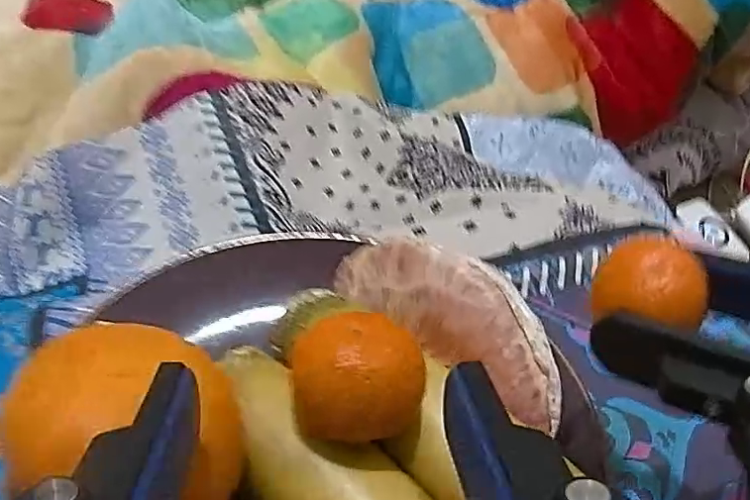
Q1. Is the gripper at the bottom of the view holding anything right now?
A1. No, its jaws look open, with a small orange fruit visible between them.

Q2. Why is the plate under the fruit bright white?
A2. It isn't; it's dark purplish-brown.

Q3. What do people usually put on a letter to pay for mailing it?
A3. A postage stamp

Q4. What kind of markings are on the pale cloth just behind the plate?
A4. Small dark spots and dark decorative patterns

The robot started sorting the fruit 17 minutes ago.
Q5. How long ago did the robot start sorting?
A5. 17 minutes ago

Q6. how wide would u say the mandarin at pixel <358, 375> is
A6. 3.5 centimetres

